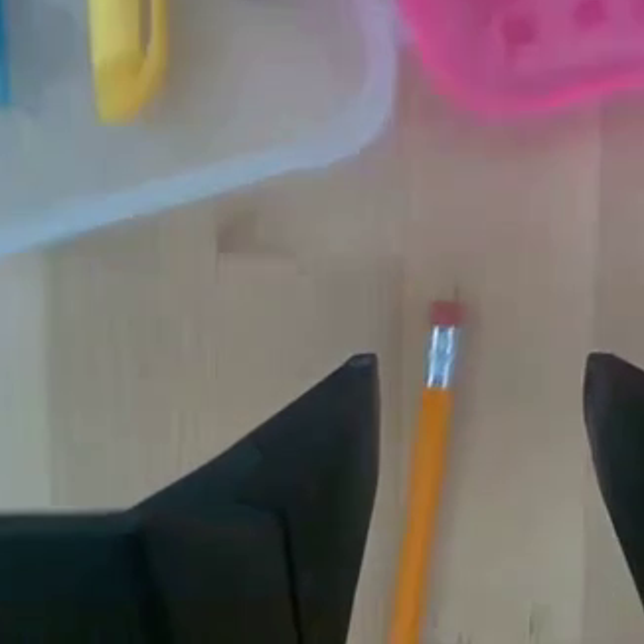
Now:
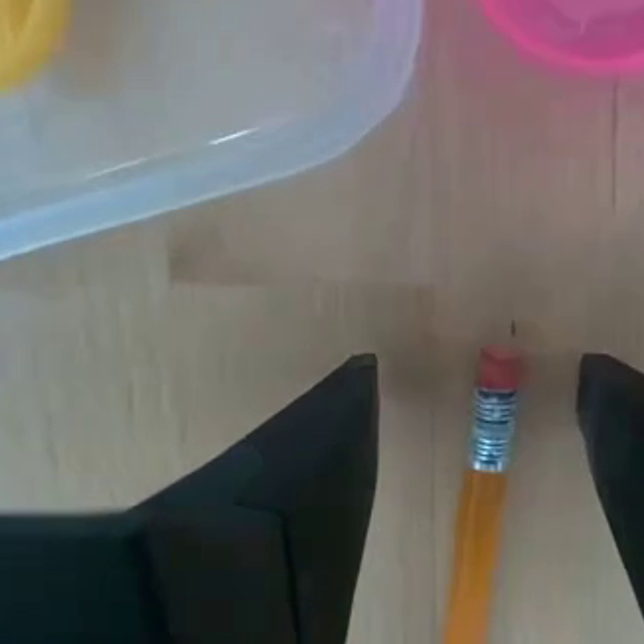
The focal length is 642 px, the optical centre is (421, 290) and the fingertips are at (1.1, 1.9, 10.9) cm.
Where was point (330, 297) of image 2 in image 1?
[332, 266]
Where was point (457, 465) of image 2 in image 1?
[416, 383]
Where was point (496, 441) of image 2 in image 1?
[442, 364]
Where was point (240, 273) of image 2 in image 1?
[269, 246]
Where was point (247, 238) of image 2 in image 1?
[276, 222]
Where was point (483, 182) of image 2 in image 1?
[436, 192]
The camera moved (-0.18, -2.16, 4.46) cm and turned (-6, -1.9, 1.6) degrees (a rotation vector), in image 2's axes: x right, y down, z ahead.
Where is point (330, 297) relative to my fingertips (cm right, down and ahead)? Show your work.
In image 1: (332, 266)
Lens distortion: small
Corrected for the turn = (332, 266) rotated by (6, 1.9, -1.6) degrees = (351, 201)
Disparity in y = 201 − 297 = -96 px
Pixels from centre = 201 − 290 = -89 px
Depth = (focal length × move down − pixels from centre × move ahead) / disparity = (642 × (-2.16) − (-89) × 4.46) / (-96) = (-1386.72 − (-396.94)) / (-96) = -989.78 / (-96) = 10.3 cm
Right of the camera = (x − centre x) × depth / focal length = (330 − 421) × 10.3 / 642 = -1.5 cm
Down from the camera = (y − centre y) × depth / focal length = (297 − 290) × 10.3 / 642 = 0.1 cm
Offset = (right, down, depth) − fingertips = (-1.5, 0.1, 10.3) − (1.1, 1.9, 10.9) = (-2.6, -1.8, -0.6) cm
Would closing now pinch that exact spot? no
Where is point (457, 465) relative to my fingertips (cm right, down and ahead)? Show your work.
In image 1: (416, 383)
Lens distortion: small
Corrected for the turn = (416, 383) rotated by (6, 1.9, -1.6) degrees = (439, 315)
Disparity in y = 315 − 465 = -150 px
Pixels from centre = 315 − 290 = 25 px
Depth = (focal length × move down − pixels from centre × move ahead) / disparity = (642 × (-2.16) − 25 × 4.46) / (-150) = (-1386.72 − 111.5) / (-150) = -1498.22 / (-150) = 10.0 cm
Right of the camera = (x − centre x) × depth / focal length = (457 − 421) × 10.0 / 642 = 0.6 cm
Down from the camera = (y − centre y) × depth / focal length = (465 − 290) × 10.0 / 642 = 2.7 cm
Offset = (right, down, depth) − fingertips = (0.6, 2.7, 10.0) − (1.1, 1.9, 10.9) = (-0.5, 0.8, -0.9) cm
Would closing now pinch that exact spot? yes
